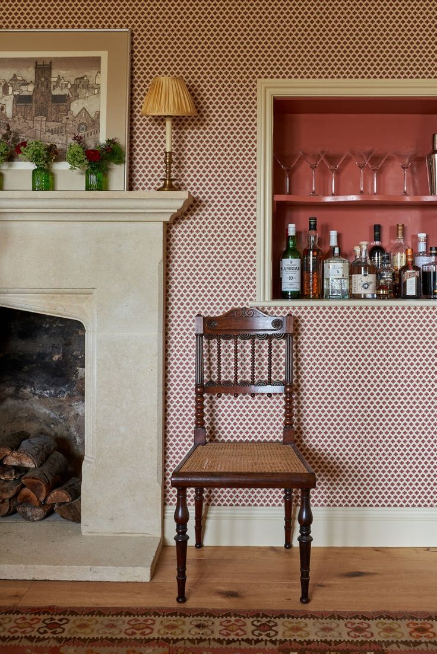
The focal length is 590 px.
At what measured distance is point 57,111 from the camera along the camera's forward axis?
2.53m

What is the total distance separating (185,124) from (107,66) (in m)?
0.40

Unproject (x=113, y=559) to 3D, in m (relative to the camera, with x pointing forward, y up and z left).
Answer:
(2.24, -0.88, 0.40)

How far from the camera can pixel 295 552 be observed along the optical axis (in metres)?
2.49

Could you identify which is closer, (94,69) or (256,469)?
(256,469)

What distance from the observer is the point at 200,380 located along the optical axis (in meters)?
2.48

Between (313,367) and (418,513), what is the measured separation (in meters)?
0.78

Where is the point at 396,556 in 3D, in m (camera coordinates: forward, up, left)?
(2.46, -0.95, -0.74)

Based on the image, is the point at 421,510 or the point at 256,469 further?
the point at 421,510

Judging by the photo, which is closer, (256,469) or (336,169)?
(256,469)

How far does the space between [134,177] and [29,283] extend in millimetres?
639

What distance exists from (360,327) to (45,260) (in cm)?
137

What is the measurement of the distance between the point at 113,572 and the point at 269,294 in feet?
4.15

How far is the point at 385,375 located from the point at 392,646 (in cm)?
111

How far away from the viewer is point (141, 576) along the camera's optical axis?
219 cm

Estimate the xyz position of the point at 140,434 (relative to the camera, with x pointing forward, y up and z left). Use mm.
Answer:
(2484, -454, 328)

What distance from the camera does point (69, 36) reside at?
2.51m

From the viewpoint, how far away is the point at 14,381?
2.86 metres

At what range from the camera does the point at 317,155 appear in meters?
2.71

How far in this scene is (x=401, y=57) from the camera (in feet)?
8.32

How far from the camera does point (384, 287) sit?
8.63 feet
